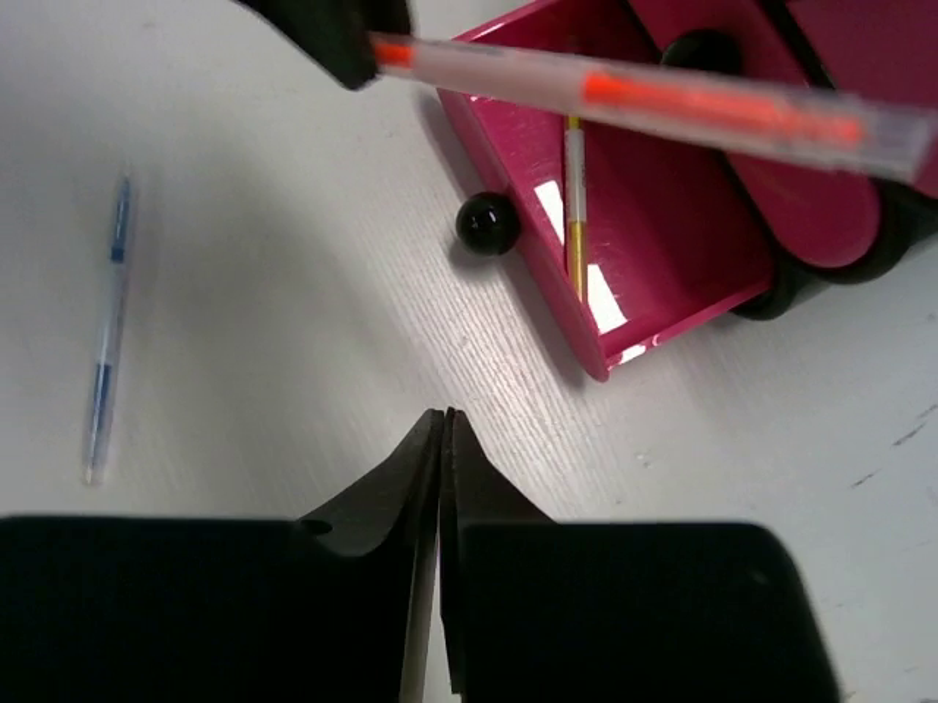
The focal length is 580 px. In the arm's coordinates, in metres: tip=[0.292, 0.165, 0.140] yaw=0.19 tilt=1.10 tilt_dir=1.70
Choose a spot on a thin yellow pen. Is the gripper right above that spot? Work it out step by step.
Thin yellow pen: at (575, 160)
Where the gripper would land: (425, 449)
Error right in the image ≈ 0.070 m
Error up in the image ≈ 0.143 m
Image right, in the arm's axes = (cos(yaw), sin(yaw)) = (cos(0.19), sin(0.19)) = (0.982, 0.189)
Image up, in the arm's axes = (-sin(yaw), cos(yaw)) = (-0.189, 0.982)
Move = error right * image right + error up * image up = 0.070 * (0.982, 0.189) + 0.143 * (-0.189, 0.982) = (0.042, 0.154) m
New position = tip + move = (0.292, 0.165) + (0.042, 0.154) = (0.334, 0.319) m
Length of the move = sqrt(0.042^2 + 0.154^2) = 0.160 m
Lined up (within 0.02 m)? 0.160 >= 0.02, so no
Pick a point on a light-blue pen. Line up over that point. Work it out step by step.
Light-blue pen: at (106, 369)
Where the gripper would land: (425, 449)
Error right in the image ≈ -0.148 m
Error up in the image ≈ 0.034 m
Image right, in the arm's axes = (cos(yaw), sin(yaw)) = (cos(0.19), sin(0.19)) = (0.982, 0.189)
Image up, in the arm's axes = (-sin(yaw), cos(yaw)) = (-0.189, 0.982)
Move = error right * image right + error up * image up = -0.148 * (0.982, 0.189) + 0.034 * (-0.189, 0.982) = (-0.152, 0.005) m
New position = tip + move = (0.292, 0.165) + (-0.152, 0.005) = (0.140, 0.170) m
Length of the move = sqrt((-0.152)^2 + 0.005^2) = 0.152 m
Lined up before moving (within 0.02 m)? 0.152 >= 0.02, so no
